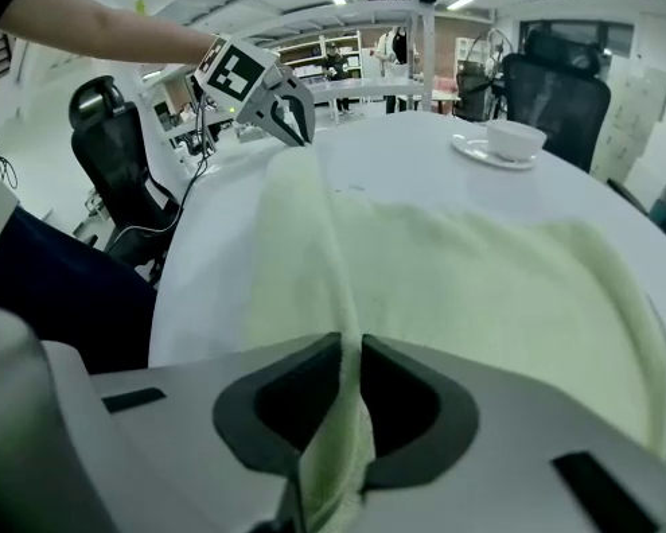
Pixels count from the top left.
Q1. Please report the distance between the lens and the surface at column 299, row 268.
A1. I'd estimate 7.0 inches.

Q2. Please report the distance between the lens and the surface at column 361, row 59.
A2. I'd estimate 129.8 inches.

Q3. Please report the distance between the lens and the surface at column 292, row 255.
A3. I'd estimate 7.4 inches.

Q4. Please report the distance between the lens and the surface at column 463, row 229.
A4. I'd estimate 6.8 inches.

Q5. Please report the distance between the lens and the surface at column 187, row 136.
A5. I'd estimate 106.4 inches.

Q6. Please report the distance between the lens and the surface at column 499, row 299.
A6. I'd estimate 5.0 inches.

